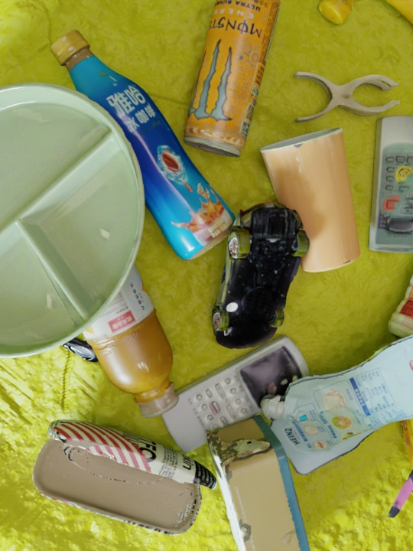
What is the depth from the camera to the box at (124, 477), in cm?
64.9
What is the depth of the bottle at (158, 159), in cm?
62.2
